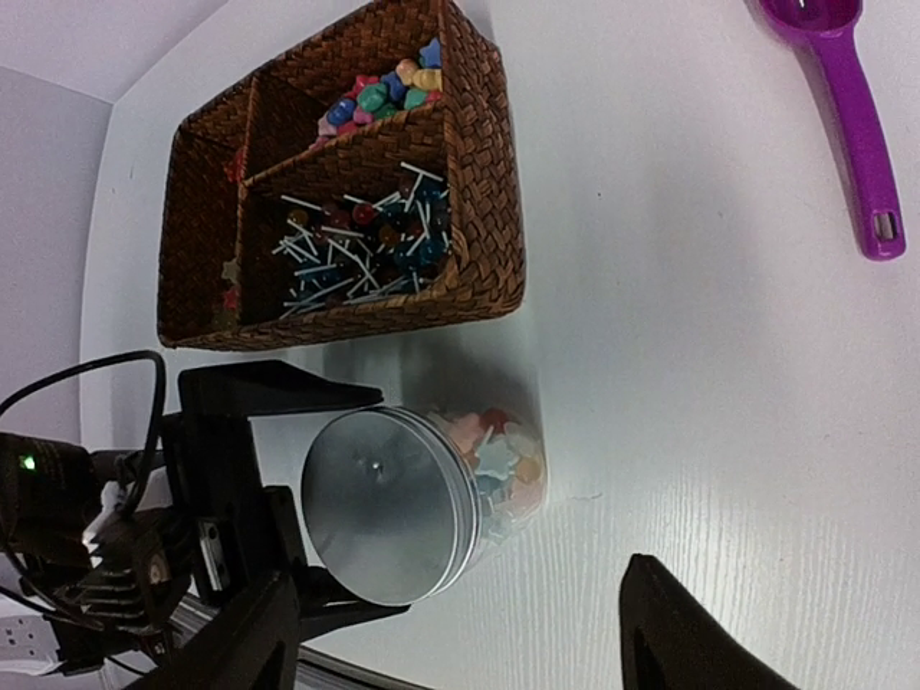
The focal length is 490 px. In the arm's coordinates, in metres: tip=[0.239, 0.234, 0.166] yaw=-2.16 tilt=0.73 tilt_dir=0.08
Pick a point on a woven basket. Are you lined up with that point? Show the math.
Woven basket: at (482, 216)
Where the gripper would land if lowered straight down: (609, 469)
Offset right in the image ≈ -0.045 m
Offset up in the image ≈ 0.126 m
Image right, in the arm's axes = (cos(yaw), sin(yaw)) = (cos(-2.16), sin(-2.16)) = (-0.556, -0.831)
Image up, in the arm's axes = (-sin(yaw), cos(yaw)) = (0.831, -0.556)
Move = offset right × image right + offset up × image up = -0.045 × (-0.556, -0.831) + 0.126 × (0.831, -0.556) = (0.130, -0.033) m
Goal = tip + move = (0.239, 0.234) + (0.130, -0.033) = (0.369, 0.201) m
Length of the move = √(0.130² + (-0.033)²) = 0.134 m
Lined up (within 0.02 m)? 0.134 ≥ 0.02, so no
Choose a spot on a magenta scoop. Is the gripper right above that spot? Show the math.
Magenta scoop: at (845, 101)
Where the gripper would land if lowered straight down: (609, 469)
Offset right in the image ≈ 0.141 m
Offset up in the image ≈ 0.167 m
Image right, in the arm's axes = (cos(yaw), sin(yaw)) = (cos(-2.16), sin(-2.16)) = (-0.556, -0.831)
Image up, in the arm's axes = (-sin(yaw), cos(yaw)) = (0.831, -0.556)
Move = offset right × image right + offset up × image up = 0.141 × (-0.556, -0.831) + 0.167 × (0.831, -0.556) = (0.060, -0.210) m
Goal = tip + move = (0.239, 0.234) + (0.060, -0.210) = (0.299, 0.024) m
Length of the move = √(0.060² + (-0.210)²) = 0.218 m
Lined up (within 0.02 m)? 0.218 ≥ 0.02, so no
